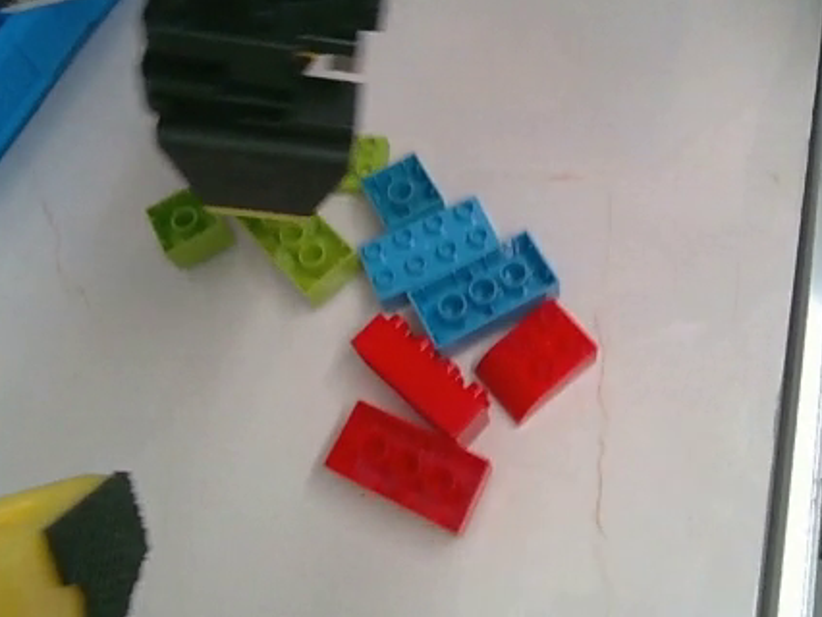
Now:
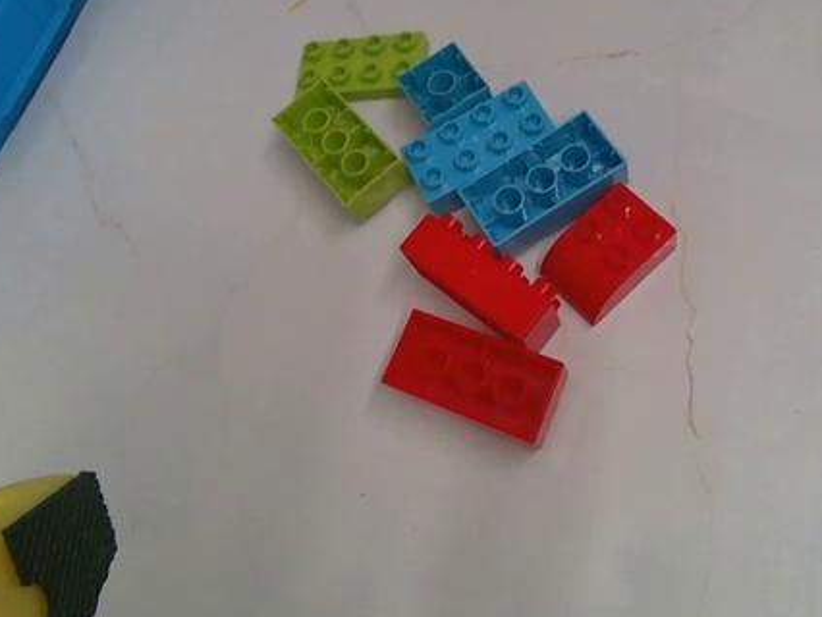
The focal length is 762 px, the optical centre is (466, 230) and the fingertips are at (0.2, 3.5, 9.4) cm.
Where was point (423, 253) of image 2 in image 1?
[372, 348]
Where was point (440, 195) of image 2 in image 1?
[391, 295]
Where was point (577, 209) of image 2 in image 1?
[513, 319]
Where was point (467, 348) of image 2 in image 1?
[404, 439]
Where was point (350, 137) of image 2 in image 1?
[307, 229]
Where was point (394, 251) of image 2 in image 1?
[344, 342]
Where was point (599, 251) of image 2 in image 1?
[528, 359]
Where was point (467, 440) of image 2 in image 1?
[397, 523]
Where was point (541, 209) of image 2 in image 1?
[481, 316]
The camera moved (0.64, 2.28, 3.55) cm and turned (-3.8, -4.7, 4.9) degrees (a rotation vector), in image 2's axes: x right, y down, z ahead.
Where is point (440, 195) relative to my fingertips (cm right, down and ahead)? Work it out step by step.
Match in image 1: (391, 295)
Lens distortion: small
Corrected for the turn = (391, 295) rotated by (3.8, 4.7, -4.9) degrees = (457, 248)
Parallax in y = 248 - 195 = 53 px
Pixels from centre = 248 - 230 = 18 px
Depth = (focal length * move down - pixels from centre * move ahead) / parallax = (762 * 2.28 - 18 * 3.55) / 53 = (1737.36 - 63.9) / 53 = 1673.46 / 53 = 31.6 cm
Right of the camera = (x - centre x) * depth / focal length = (440 - 466) * 31.6 / 762 = -1.1 cm
Down from the camera = (y - centre y) * depth / focal length = (195 - 230) * 31.6 / 762 = -1.5 cm
Offset = (right, down, depth) - fingertips = (-1.1, -1.5, 31.6) - (0.2, 3.5, 9.4) = (-1.3, -5.0, 22.2) cm
Between the fingers? no
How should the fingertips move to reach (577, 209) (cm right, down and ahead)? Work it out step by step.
Match in image 1: (513, 319)
Lens distortion: small
Corrected for the turn = (513, 319) rotated by (3.8, 4.7, -4.9) degrees = (581, 262)
Parallax in y = 262 - 209 = 53 px
Pixels from centre = 262 - 230 = 32 px
Depth = (focal length * move down - pixels from centre * move ahead) / parallax = (762 * 2.28 - 32 * 3.55) / 53 = (1737.36 - 113.6) / 53 = 1623.76 / 53 = 30.6 cm
Right of the camera = (x - centre x) * depth / focal length = (577 - 466) * 30.6 / 762 = 4.5 cm
Down from the camera = (y - centre y) * depth / focal length = (209 - 230) * 30.6 / 762 = -0.8 cm
Offset = (right, down, depth) - fingertips = (4.5, -0.8, 30.6) - (0.2, 3.5, 9.4) = (4.3, -4.3, 21.2) cm
Between the fingers? no
